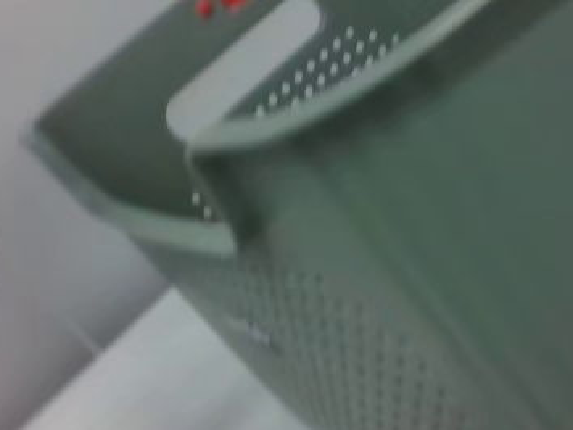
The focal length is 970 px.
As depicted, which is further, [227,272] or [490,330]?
[227,272]

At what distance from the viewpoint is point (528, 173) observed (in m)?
0.206

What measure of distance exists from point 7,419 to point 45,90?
0.865 ft

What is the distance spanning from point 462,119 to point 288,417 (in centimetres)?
34.8

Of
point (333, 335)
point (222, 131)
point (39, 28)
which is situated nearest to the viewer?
point (222, 131)

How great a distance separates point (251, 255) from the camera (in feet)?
0.949

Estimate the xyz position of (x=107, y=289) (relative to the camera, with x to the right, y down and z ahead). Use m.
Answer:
(-0.146, 0.060, 0.809)

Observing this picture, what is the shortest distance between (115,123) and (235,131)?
30.5 centimetres

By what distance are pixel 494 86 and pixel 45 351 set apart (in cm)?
66.3

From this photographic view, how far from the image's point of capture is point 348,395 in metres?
0.335

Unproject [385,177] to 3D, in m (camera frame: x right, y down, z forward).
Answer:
(0.021, -0.008, 0.205)

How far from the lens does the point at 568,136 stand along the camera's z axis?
8.11 inches

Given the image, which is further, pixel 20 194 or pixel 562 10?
pixel 20 194

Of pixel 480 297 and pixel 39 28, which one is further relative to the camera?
pixel 39 28

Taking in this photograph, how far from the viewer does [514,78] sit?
0.650 ft

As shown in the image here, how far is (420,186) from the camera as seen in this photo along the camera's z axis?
8.06 inches

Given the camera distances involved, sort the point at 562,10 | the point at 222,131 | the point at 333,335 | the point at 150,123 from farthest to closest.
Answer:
1. the point at 150,123
2. the point at 333,335
3. the point at 222,131
4. the point at 562,10

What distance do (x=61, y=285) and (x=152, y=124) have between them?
31.2cm

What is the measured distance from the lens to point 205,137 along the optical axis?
0.760 feet

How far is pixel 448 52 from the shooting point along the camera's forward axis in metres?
0.189

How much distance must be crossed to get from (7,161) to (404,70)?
62.0 cm

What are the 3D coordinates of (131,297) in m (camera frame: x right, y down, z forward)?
(-0.128, 0.068, 0.818)

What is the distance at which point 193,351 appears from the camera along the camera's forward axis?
26.17 inches
